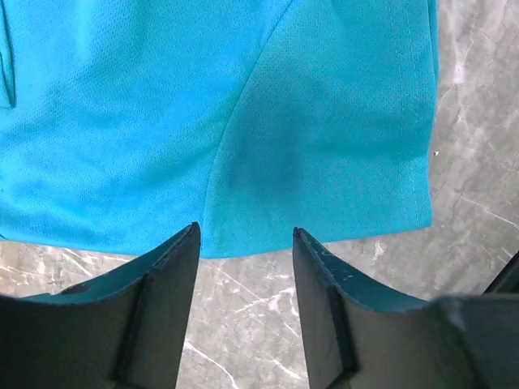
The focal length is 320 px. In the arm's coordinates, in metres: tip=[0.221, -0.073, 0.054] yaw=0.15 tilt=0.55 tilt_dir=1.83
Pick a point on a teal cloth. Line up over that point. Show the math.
Teal cloth: at (251, 119)
Where the gripper would land: (254, 201)
Error right in the image ≈ -0.002 m
Error up in the image ≈ 0.049 m
Image right, in the arm's axes = (cos(yaw), sin(yaw)) = (cos(0.15), sin(0.15)) = (0.989, 0.149)
Image up, in the arm's axes = (-sin(yaw), cos(yaw)) = (-0.149, 0.989)
Move = error right · image right + error up · image up = -0.002 · (0.989, 0.149) + 0.049 · (-0.149, 0.989) = (-0.009, 0.048) m
New position = tip + move = (0.221, -0.073) + (-0.009, 0.048) = (0.212, -0.025) m
Length of the move = √((-0.009)² + 0.048²) = 0.049 m
Already lined up (within 0.02 m)? 0.049 ≥ 0.02, so no
